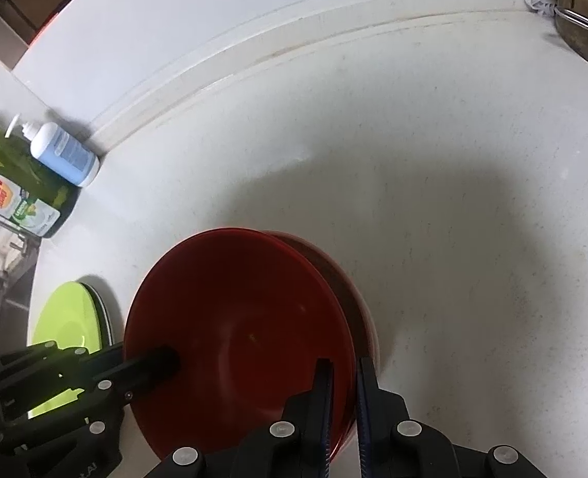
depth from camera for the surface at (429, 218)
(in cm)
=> That's 21.0 cm.
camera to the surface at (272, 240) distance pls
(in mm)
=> 134 mm.
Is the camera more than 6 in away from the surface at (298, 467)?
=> No
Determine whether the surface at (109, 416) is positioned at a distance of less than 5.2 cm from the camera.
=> No
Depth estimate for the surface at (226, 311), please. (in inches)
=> It's about 6.9 in away.
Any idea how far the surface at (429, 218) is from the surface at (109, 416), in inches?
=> It's about 8.8 in.
